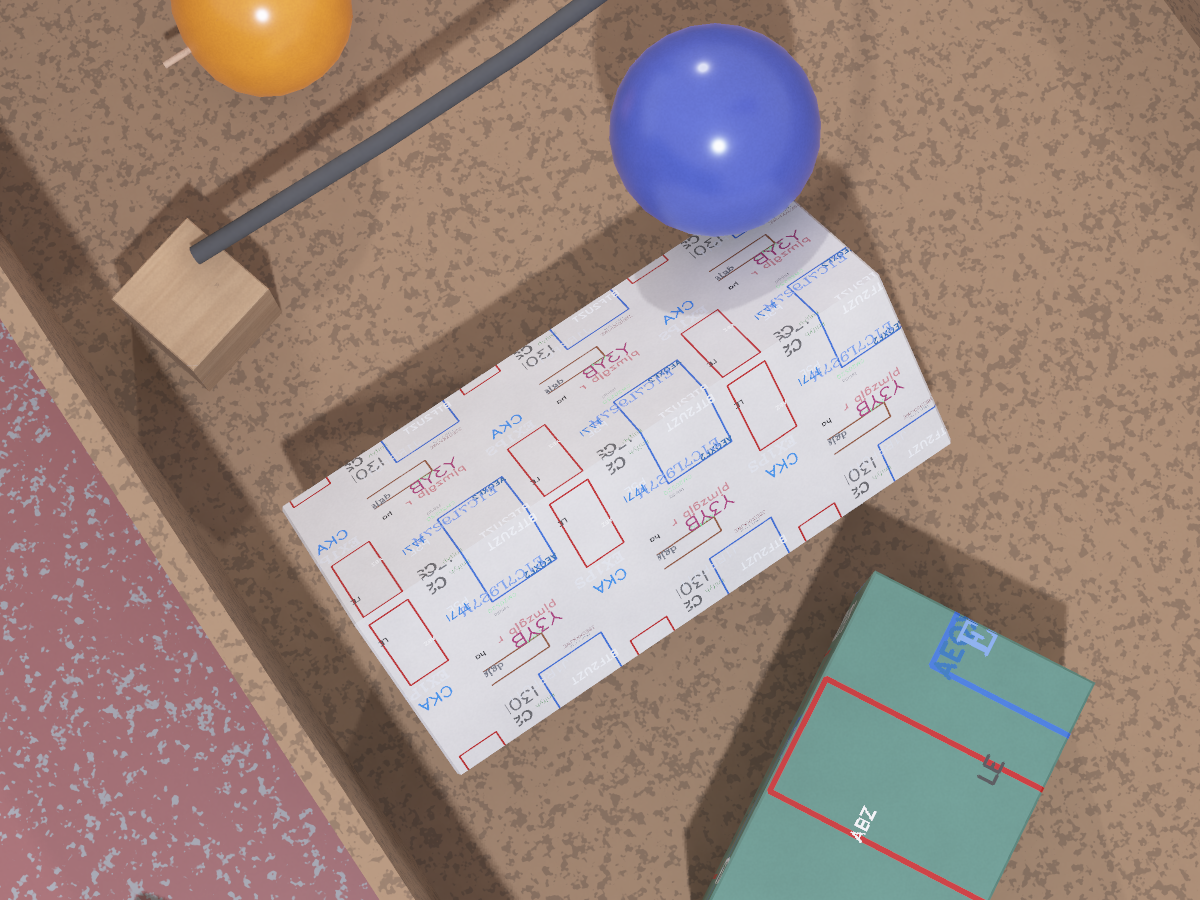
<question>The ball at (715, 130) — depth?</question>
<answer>Around 78.9cm</answer>
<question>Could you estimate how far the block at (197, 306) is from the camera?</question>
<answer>Around 86.1cm</answer>
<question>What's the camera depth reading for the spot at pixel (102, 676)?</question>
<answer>Around 88.1cm</answer>
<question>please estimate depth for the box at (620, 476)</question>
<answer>Around 79.2cm</answer>
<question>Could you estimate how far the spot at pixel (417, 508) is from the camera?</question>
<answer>Around 80.4cm</answer>
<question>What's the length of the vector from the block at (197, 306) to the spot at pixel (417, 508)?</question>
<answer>Around 11.6cm</answer>
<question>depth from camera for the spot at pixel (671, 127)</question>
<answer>Around 79.2cm</answer>
